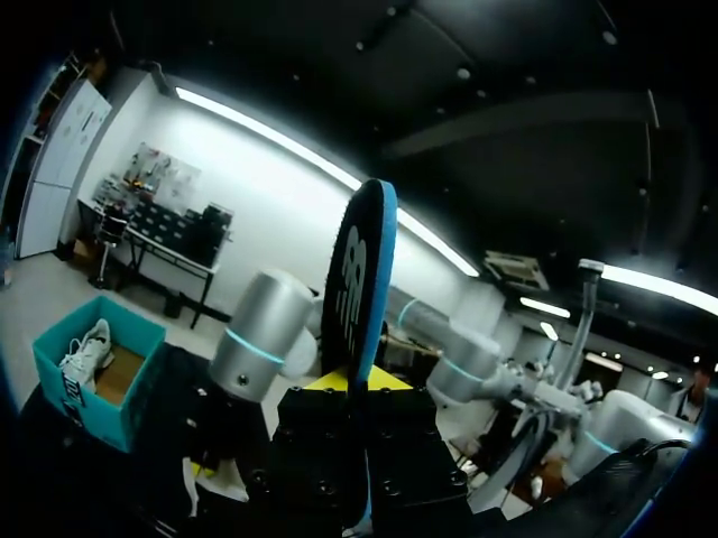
- depth of the spot at pixel <209, 269>: 2.2 m
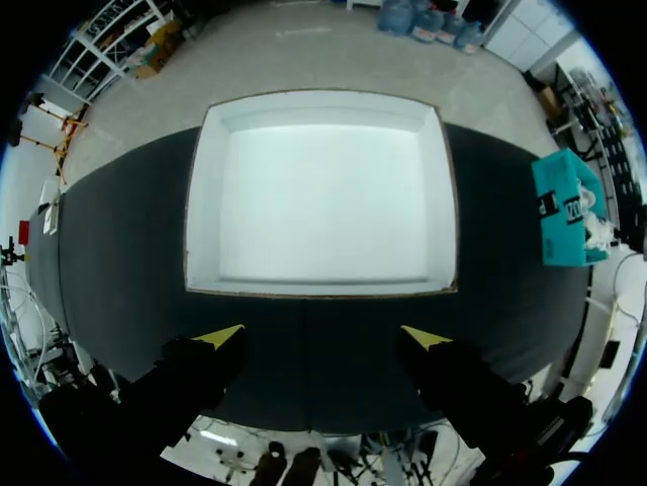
- depth of the white box at <200, 203>: 0.3 m
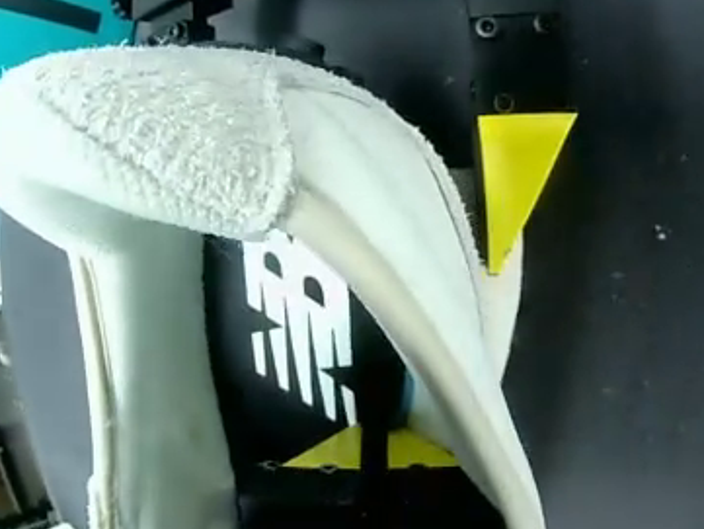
- depth of the spot at pixel <640, 211>: 0.1 m
